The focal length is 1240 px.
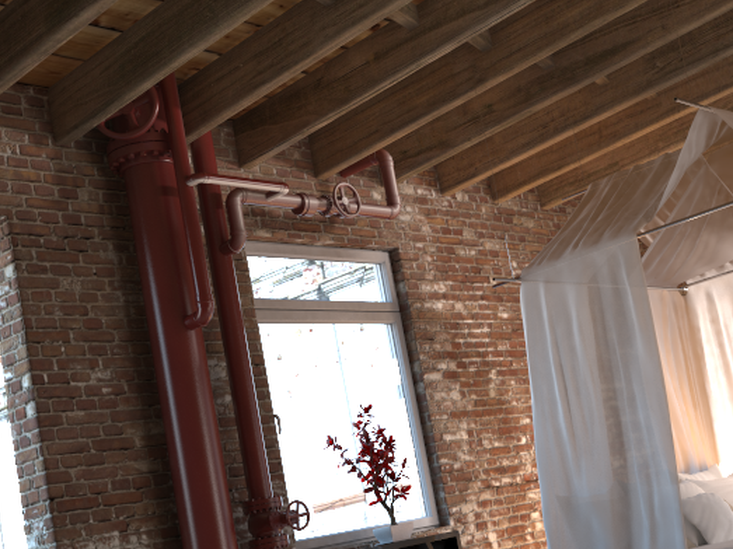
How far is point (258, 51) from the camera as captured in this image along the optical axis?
6.24 metres

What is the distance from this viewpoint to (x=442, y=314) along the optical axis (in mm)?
8128

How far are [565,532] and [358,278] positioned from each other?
230 centimetres

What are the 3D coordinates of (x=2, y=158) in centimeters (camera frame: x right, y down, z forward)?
(-171, -54, 612)

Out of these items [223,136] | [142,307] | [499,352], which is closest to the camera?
[142,307]

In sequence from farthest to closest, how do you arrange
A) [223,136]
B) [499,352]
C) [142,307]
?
1. [499,352]
2. [223,136]
3. [142,307]

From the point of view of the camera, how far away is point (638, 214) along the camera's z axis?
20.9ft

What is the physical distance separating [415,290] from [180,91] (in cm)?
214

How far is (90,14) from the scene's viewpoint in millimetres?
5222

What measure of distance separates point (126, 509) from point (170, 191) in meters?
1.59

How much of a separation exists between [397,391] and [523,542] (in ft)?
4.54

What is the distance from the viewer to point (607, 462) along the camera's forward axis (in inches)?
241

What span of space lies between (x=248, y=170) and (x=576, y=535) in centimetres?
280

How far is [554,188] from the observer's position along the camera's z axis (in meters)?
9.25

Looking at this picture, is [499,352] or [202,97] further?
[499,352]

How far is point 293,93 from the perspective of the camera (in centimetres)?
692

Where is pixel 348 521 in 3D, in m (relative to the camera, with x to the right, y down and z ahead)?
(-0.10, 1.43, 7.14)

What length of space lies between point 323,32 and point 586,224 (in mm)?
1774

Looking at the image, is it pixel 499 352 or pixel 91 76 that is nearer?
pixel 91 76

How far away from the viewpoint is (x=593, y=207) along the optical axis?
6.90 m

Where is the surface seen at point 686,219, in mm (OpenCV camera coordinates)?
(1546, -272, 5900)

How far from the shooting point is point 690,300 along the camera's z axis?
7864mm

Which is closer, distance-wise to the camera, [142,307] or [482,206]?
[142,307]
